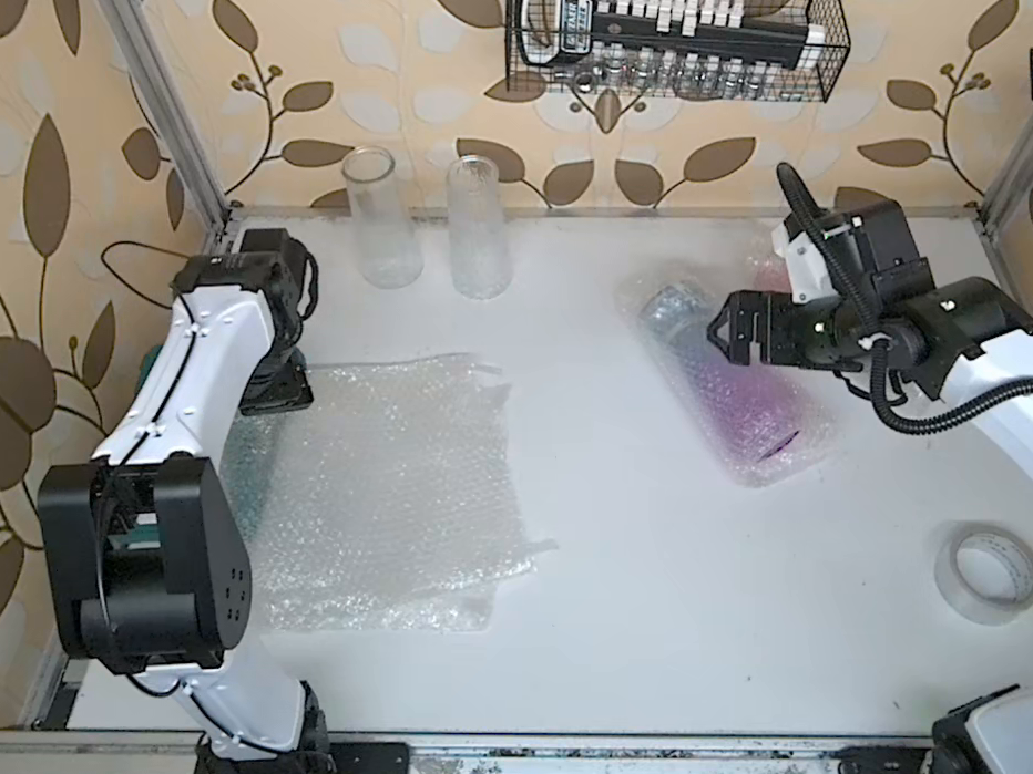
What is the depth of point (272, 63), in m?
1.081
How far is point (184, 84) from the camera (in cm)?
110.0
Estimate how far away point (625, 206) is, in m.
1.265
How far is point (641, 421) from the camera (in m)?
0.990
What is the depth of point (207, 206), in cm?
123.6
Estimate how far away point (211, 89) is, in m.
1.113
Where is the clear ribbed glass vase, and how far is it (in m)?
(482, 264), 1.149 m
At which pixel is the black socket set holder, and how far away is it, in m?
(562, 12), 0.854 m
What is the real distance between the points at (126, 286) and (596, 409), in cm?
54.1
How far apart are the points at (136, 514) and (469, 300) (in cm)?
66.5
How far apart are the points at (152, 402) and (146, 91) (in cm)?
71.0
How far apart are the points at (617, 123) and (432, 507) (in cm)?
58.3
